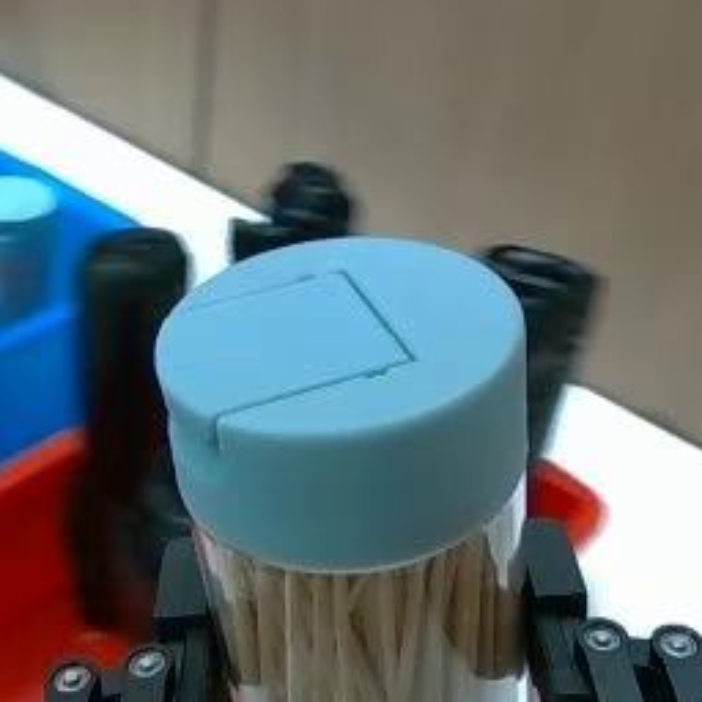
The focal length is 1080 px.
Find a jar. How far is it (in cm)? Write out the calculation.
Pixel: (338, 374)
Edges: (196, 530), (522, 506)
Size in pixels = √((522 - 196)² + (530 - 506)²) = 327 px
Actual size ≈ 4.0 cm
Distance from the camera = focal length × actual size / size in pixels = 1080 × 4.0 / 327 = 13.2 cm
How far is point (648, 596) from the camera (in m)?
0.477
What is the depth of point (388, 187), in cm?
65.6
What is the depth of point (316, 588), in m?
0.124
